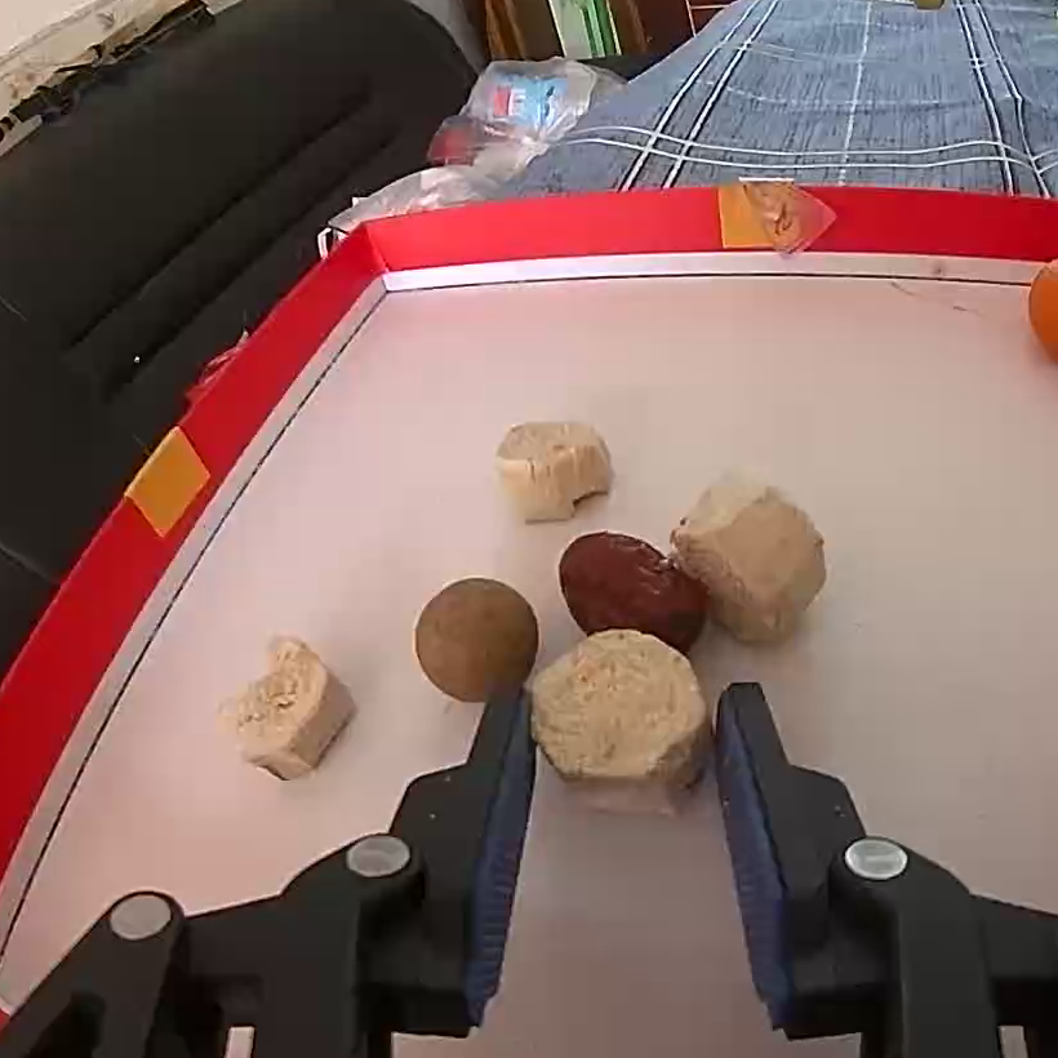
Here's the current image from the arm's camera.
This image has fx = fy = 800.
How wide do my fingers need to spread to hold the tan hexagonal block at (x=623, y=727)?
A) 4.7 centimetres
B) 2.7 centimetres
=> B
Could you check which is nearer to the camera, the red-rimmed tray at (x=604, y=230) or the brown round fruit at (x=478, y=639)?
A) the red-rimmed tray
B) the brown round fruit
=> B
The blue plaid tablecloth at (x=888, y=88) or the tan hexagonal block at (x=623, y=727): which one is nearer the camera?
A) the blue plaid tablecloth
B) the tan hexagonal block
=> B
